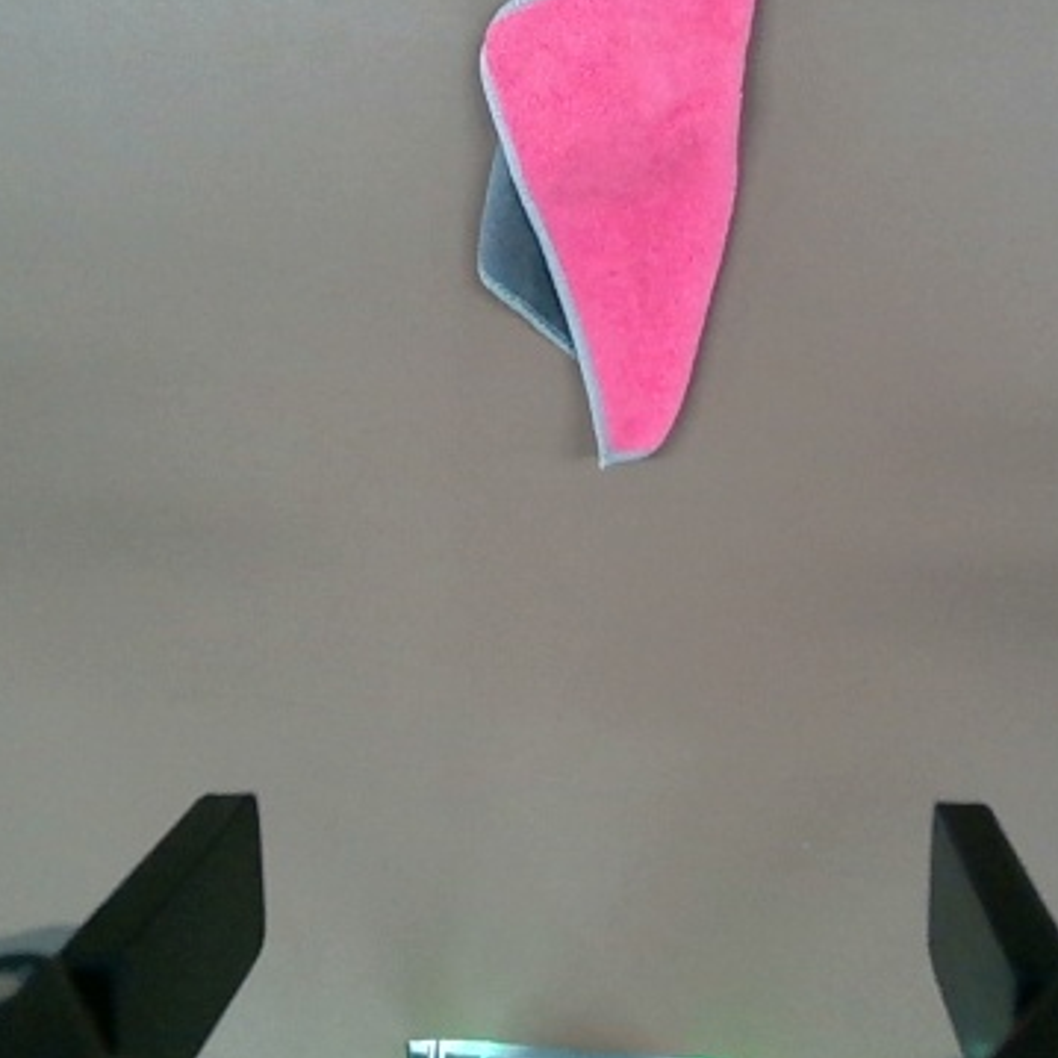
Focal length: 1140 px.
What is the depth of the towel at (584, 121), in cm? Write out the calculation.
True span ~ 11.9 cm
Edge pixels: (490, 111), (739, 138)
Span in the image = sqrt((739 - 490)**2 + (138 - 111)**2) = 250 px
Distance = focal length * true span / span in the image = 1140 * 11.9 / 250 = 54.3 cm
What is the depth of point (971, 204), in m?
0.561
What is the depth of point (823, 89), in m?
0.550
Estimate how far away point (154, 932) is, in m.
0.119
